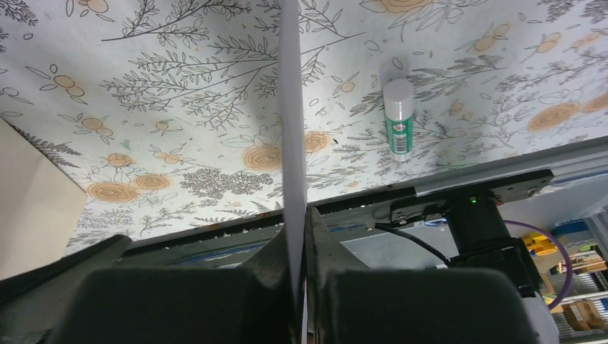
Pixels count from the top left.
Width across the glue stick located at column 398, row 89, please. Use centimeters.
1.9
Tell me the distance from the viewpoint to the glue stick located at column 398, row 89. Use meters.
0.206
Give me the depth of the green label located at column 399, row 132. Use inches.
9.1
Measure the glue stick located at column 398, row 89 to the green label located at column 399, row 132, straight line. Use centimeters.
3.7
